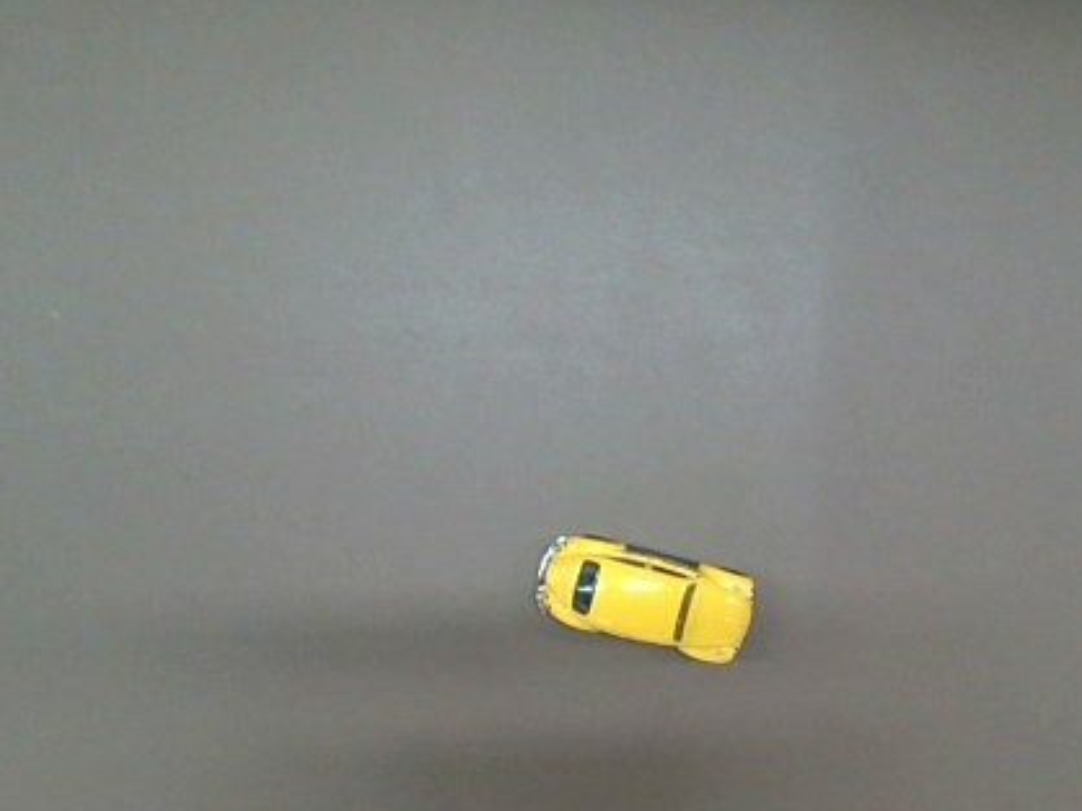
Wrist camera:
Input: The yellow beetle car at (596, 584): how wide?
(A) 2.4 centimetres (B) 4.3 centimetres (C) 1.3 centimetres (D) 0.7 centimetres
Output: B
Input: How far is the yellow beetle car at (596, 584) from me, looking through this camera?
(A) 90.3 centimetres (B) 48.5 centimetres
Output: B
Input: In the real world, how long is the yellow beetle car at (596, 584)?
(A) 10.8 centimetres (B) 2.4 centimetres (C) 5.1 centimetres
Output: A
